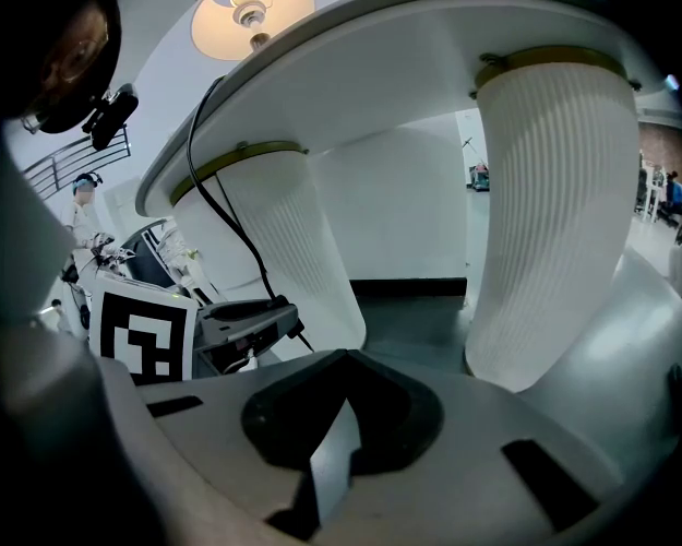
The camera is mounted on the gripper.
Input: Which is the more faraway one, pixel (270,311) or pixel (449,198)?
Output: Pixel (449,198)
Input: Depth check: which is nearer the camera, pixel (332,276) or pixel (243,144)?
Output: Pixel (243,144)
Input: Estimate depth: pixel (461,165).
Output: 424 millimeters
